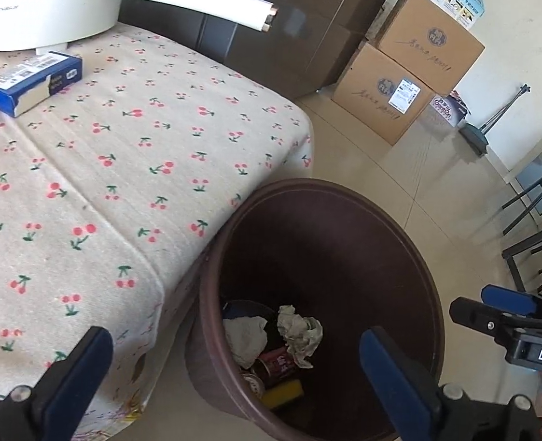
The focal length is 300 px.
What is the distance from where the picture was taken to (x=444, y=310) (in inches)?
29.05

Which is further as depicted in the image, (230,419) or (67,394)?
(230,419)

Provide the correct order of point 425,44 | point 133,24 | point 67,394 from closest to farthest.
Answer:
1. point 67,394
2. point 133,24
3. point 425,44

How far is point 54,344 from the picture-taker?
105mm

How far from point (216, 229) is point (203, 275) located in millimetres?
34

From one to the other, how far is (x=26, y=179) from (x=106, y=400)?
0.168 m

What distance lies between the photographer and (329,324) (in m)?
0.440

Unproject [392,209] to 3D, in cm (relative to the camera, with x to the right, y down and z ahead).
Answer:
(38.0, -3.9, 87.3)

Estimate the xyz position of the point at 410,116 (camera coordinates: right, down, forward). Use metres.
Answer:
(0.560, -0.416, 1.035)

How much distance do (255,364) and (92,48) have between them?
496 millimetres

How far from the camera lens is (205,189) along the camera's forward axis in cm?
20.1

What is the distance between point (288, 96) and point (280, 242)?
2.158 ft

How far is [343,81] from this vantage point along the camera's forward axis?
1.069 meters

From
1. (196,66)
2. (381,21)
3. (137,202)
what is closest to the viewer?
(137,202)

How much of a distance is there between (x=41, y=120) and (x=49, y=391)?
0.228 m

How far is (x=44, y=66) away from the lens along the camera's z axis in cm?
19.5

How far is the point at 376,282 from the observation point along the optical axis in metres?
0.358

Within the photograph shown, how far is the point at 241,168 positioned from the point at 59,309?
162mm

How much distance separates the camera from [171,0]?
26.4 cm

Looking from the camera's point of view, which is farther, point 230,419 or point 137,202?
point 230,419

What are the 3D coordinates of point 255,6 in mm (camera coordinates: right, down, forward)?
(-9, -240, 269)

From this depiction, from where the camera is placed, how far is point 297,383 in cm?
40.3

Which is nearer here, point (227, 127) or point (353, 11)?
point (227, 127)
